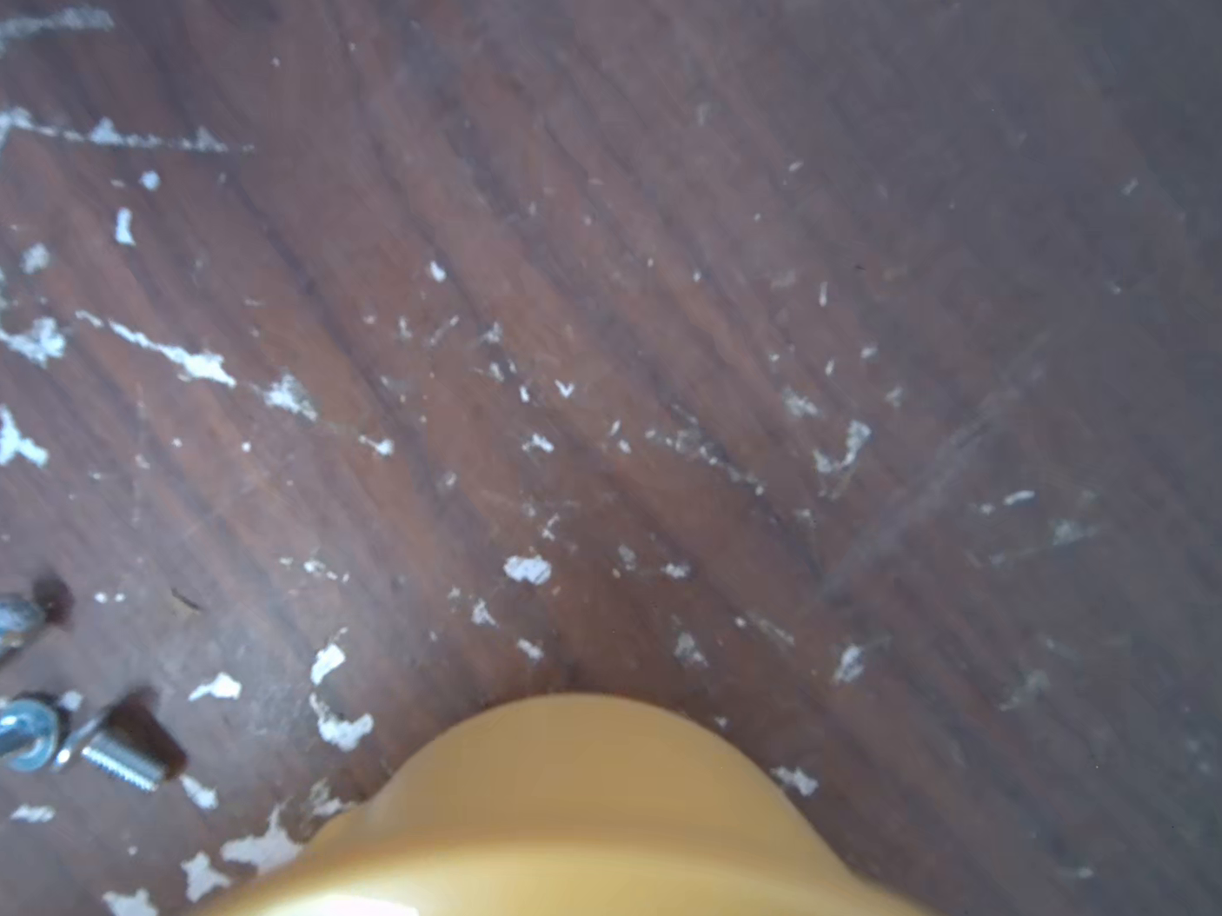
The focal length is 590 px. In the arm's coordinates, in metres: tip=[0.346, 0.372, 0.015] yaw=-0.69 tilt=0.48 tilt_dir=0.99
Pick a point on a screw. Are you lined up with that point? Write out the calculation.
Screw: at (9, 617)
Going straight down, the gripper lands at: (550, 816)
Offset right in the image ≈ -0.094 m
Offset up in the image ≈ 0.031 m
Image right, in the arm's axes = (cos(yaw), sin(yaw)) = (cos(-0.69), sin(-0.69)) = (0.771, -0.637)
Image up, in the arm's axes = (-sin(yaw), cos(yaw)) = (0.637, 0.771)
Move = offset right × image right + offset up × image up = -0.094 × (0.771, -0.637) + 0.031 × (0.637, 0.771) = (-0.053, 0.084) m
Target = tip + move = (0.346, 0.372) + (-0.053, 0.084) = (0.293, 0.456) m
Length of the move = √((-0.053)² + 0.084²) = 0.099 m
Lined up (within 0.02 m)? 0.099 ≥ 0.02, so no
